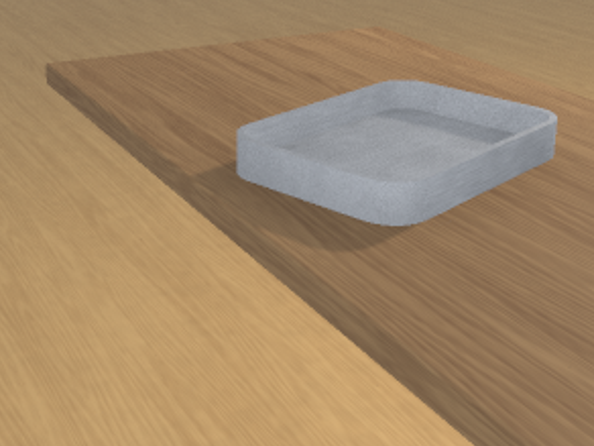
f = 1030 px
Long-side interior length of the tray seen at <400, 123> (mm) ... 269
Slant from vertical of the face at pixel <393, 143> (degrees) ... 90
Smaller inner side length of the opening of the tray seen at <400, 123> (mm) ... 194
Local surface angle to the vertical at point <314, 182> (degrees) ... 0
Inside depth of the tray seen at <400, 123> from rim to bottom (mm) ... 31
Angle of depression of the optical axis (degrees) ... 23
